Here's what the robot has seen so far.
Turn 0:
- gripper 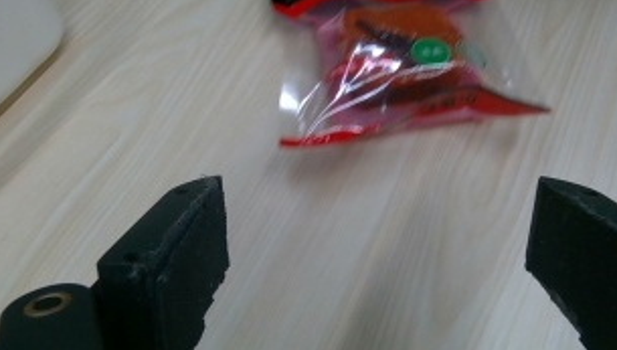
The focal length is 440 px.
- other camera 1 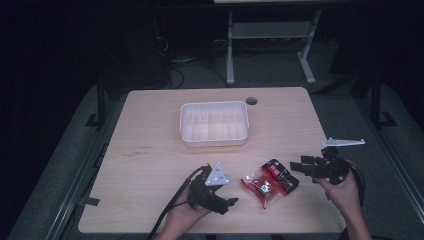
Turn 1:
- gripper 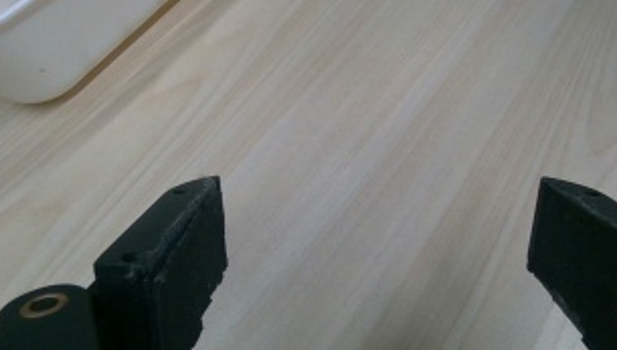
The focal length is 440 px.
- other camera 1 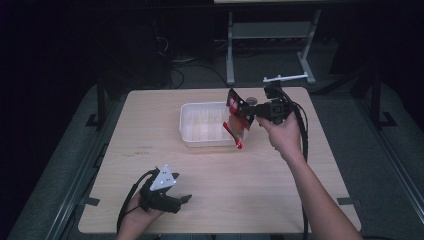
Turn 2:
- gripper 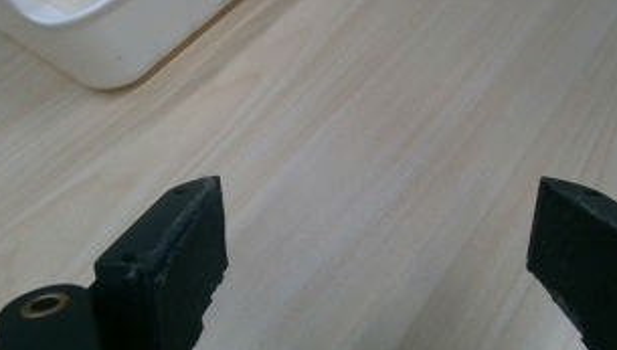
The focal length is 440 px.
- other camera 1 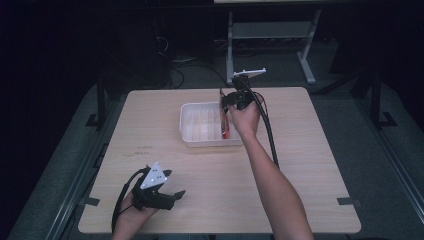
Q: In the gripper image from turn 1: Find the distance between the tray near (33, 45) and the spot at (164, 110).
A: 5.6 centimetres
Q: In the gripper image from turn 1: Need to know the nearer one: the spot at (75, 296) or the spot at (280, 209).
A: the spot at (75, 296)
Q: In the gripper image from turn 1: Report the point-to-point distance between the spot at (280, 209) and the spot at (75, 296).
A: 10.9 centimetres
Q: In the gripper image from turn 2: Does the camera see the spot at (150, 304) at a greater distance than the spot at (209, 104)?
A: no
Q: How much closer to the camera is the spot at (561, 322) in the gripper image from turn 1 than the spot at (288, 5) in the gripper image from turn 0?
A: 9.2 centimetres
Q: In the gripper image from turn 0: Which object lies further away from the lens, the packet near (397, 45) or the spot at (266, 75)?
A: the spot at (266, 75)
